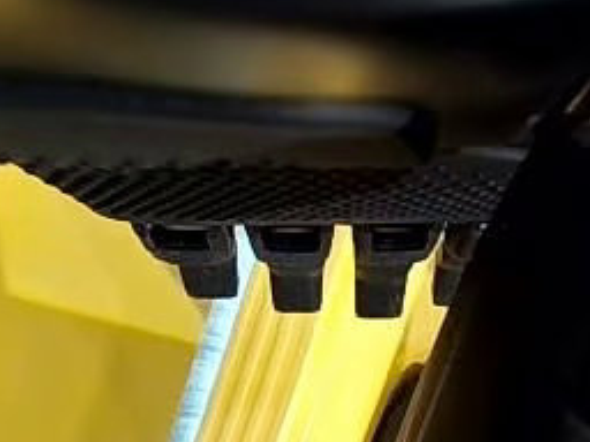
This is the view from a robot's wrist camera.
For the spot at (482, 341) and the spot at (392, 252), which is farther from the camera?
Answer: the spot at (392, 252)
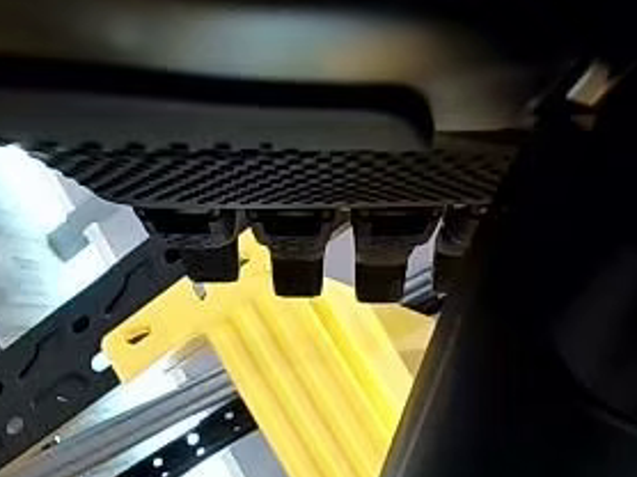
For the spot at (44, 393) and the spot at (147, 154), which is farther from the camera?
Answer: the spot at (44, 393)
